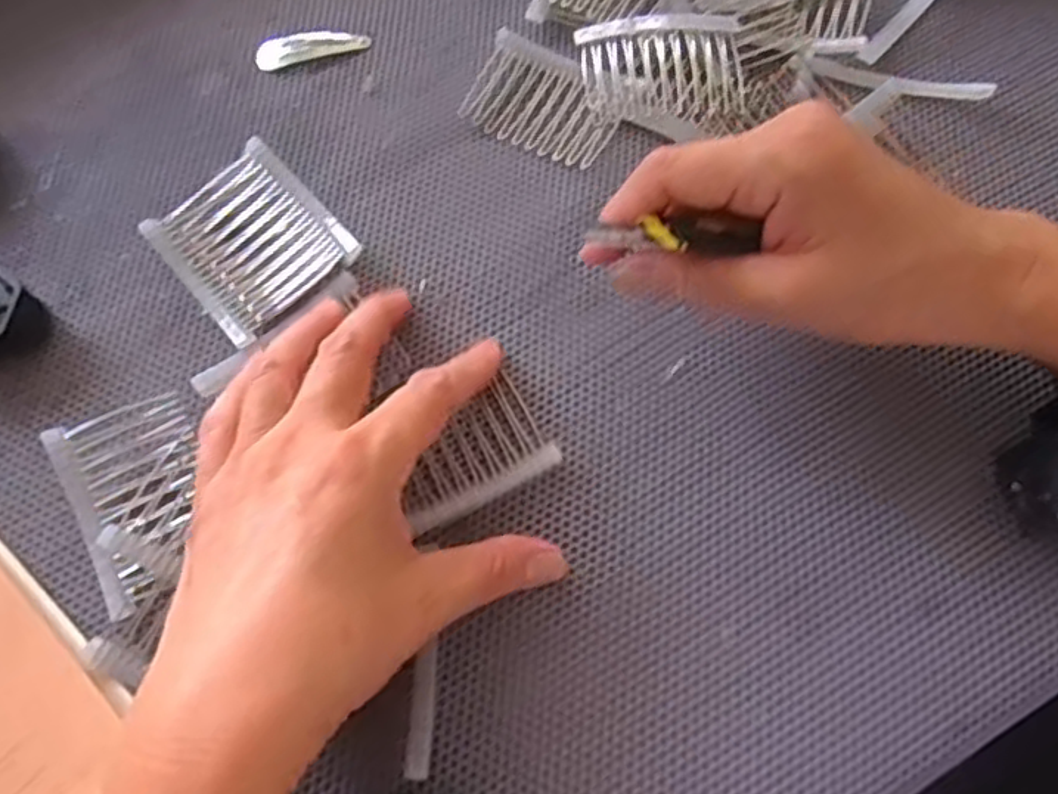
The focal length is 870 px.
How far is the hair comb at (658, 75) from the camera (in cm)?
35.1
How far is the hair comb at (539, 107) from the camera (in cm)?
35.5
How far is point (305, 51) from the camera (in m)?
0.364
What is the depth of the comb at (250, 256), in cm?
32.5
